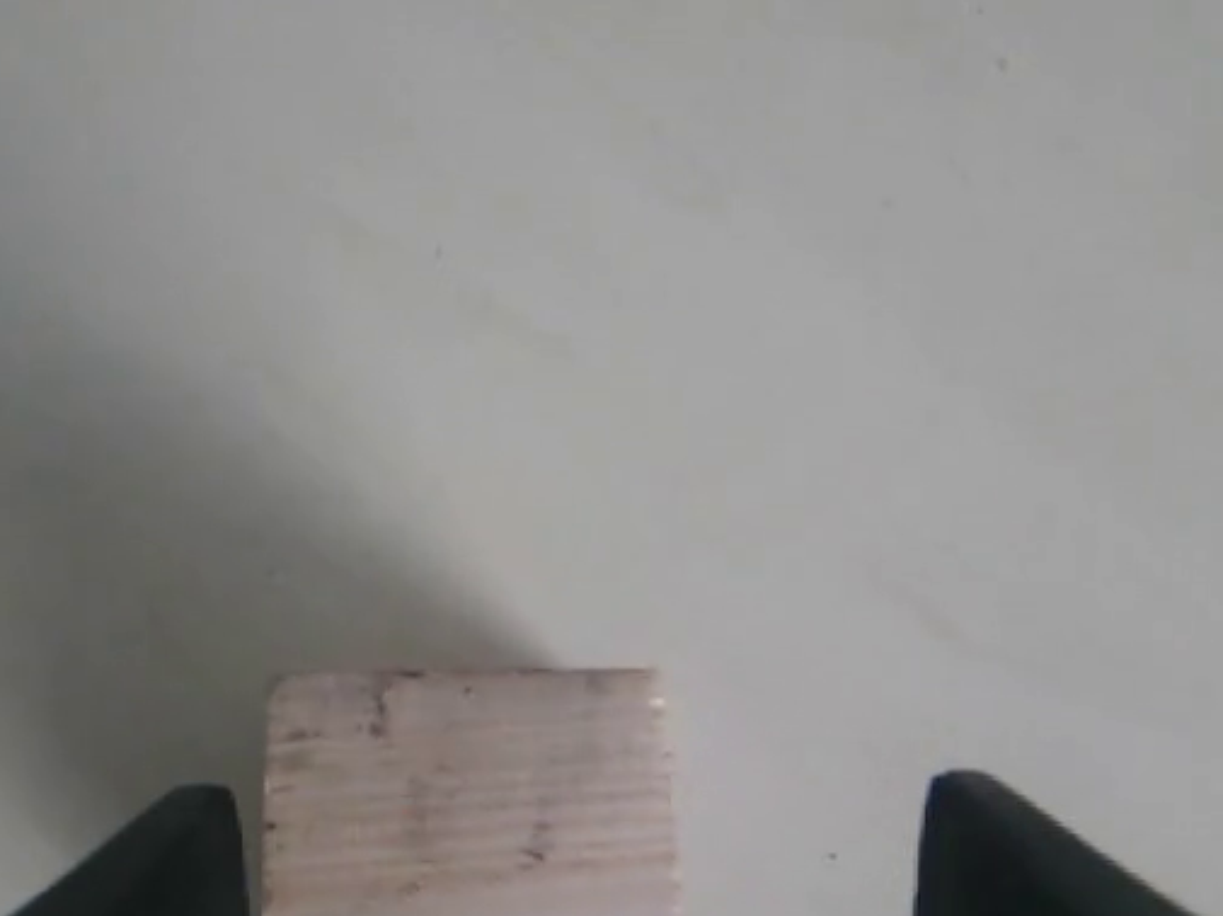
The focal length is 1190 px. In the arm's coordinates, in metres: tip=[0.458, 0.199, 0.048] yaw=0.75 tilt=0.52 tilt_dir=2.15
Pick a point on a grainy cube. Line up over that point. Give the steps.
Grainy cube: at (471, 871)
Spot straight below the gripper: (554, 843)
Offset right in the image ~ -0.010 m
Offset up in the image ~ -0.003 m
Image right, in the arm's axes = (cos(yaw), sin(yaw)) = (cos(0.75), sin(0.75)) = (0.732, 0.682)
Image up, in the arm's axes = (-sin(yaw), cos(yaw)) = (-0.682, 0.732)
Move = offset right * image right + offset up * image up = -0.010 * (0.732, 0.682) + (-0.003) * (-0.682, 0.732) = (-0.005, -0.009) m
Target = tip + move = (0.458, 0.199) + (-0.005, -0.009) = (0.453, 0.190) m
Distance to move = sqrt((-0.005)**2 + (-0.009)**2) = 0.010 m
Lined up to begin with (within 0.02 m)? 0.010 < 0.02, so yes
